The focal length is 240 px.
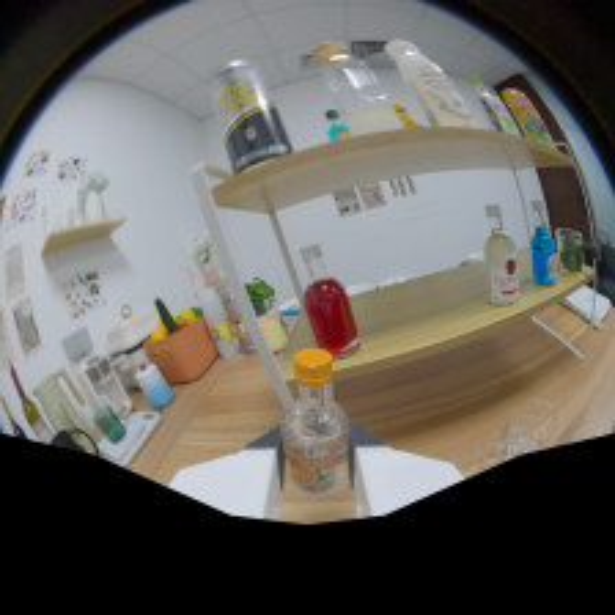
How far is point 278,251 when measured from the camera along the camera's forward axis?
2000 millimetres

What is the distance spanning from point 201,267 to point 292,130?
1416 mm

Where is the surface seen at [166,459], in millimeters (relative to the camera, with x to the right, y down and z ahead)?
(-264, 282, 319)

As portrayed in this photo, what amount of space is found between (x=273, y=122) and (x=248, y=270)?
6.583 feet

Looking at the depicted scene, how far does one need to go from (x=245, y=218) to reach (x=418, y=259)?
153.9 cm

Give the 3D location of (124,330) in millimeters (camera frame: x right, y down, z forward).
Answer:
(-555, 66, 570)

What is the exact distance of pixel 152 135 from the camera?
3.170ft

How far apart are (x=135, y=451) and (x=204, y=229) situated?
1536 millimetres

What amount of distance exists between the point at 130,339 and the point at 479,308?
0.807 metres

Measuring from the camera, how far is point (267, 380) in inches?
20.50

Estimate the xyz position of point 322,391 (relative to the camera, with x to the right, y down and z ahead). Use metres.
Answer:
(0.006, 0.035, 0.099)

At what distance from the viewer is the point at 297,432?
10.2 cm

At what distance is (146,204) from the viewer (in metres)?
0.973

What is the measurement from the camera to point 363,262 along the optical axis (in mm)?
1956

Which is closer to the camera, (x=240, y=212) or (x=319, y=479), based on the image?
(x=319, y=479)

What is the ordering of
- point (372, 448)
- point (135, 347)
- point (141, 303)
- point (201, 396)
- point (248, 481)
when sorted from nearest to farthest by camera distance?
point (248, 481) < point (372, 448) < point (201, 396) < point (135, 347) < point (141, 303)

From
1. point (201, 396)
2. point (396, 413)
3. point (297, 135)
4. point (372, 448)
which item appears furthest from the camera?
point (297, 135)

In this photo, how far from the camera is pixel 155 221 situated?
1036mm

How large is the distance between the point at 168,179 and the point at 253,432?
5.050ft

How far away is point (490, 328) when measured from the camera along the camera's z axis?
0.542ft

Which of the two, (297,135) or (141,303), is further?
(297,135)

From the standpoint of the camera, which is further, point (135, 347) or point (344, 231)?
point (344, 231)

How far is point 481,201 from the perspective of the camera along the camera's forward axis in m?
1.614
